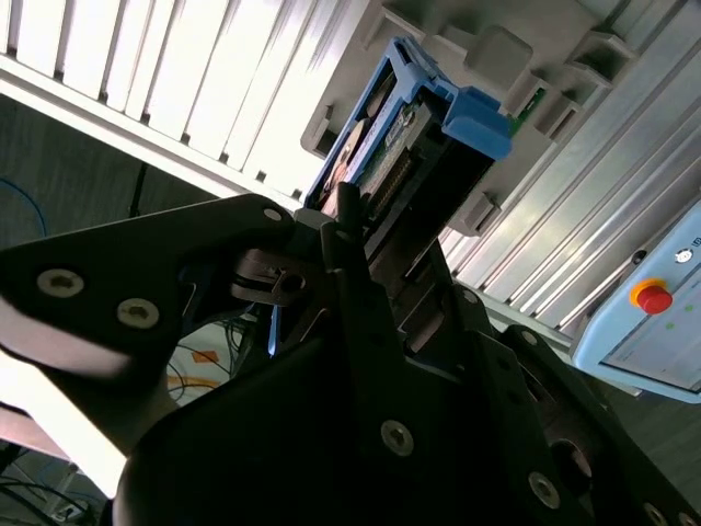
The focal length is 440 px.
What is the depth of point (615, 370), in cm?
51.7
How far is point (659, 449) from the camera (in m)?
2.05
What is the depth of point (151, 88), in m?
0.39
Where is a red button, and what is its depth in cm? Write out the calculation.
Pixel: (653, 298)
Edge pixels: (644, 310), (665, 289)
Span in the image = √((665 − 644)² + (310 − 289)²) = 30 px
Real span ≈ 2.8 cm
Depth = focal length × real span ÷ span in the image = 440 × 2.8 ÷ 30 = 41.1 cm
